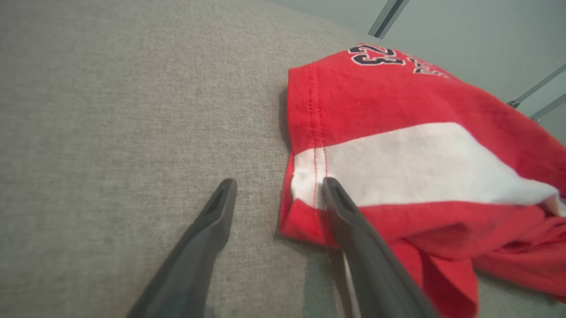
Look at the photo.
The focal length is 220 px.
Which is closest to the camera between the spot at pixel (208, 276) and the garment seen at (398, 110)? Use a full sentence.
Of the garment seen at (398, 110) and the spot at pixel (208, 276), the one nearer the lens is the spot at pixel (208, 276).
Which is closest to the camera between the spot at pixel (196, 15) and the spot at pixel (246, 101)? Use a full sentence.
Of the spot at pixel (246, 101) and the spot at pixel (196, 15), the one nearer the lens is the spot at pixel (246, 101).
Which is closest to the camera between the spot at pixel (141, 17) and the spot at pixel (402, 95)? Use a full sentence.
Of the spot at pixel (402, 95) and the spot at pixel (141, 17), the one nearer the lens is the spot at pixel (402, 95).
